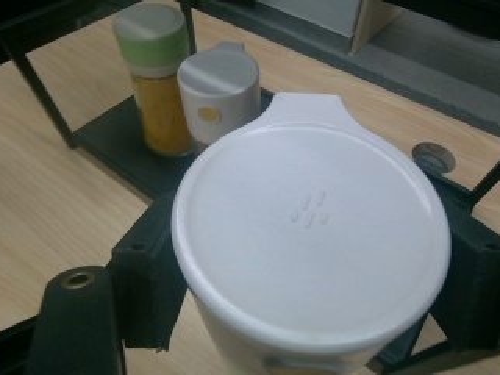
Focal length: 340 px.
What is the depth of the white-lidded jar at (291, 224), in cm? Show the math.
Physical span ≈ 6.2 cm
Endpoints: (223, 138), (385, 344)
Span in pixels = √((385 − 223)² + (344 − 138)²) = 262 px
Depth = focal length × physical span / span in pixels = 340 × 6.2 / 262 = 8.0 cm
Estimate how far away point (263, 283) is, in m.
0.068
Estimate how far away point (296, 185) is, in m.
0.084
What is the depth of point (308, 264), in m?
0.071
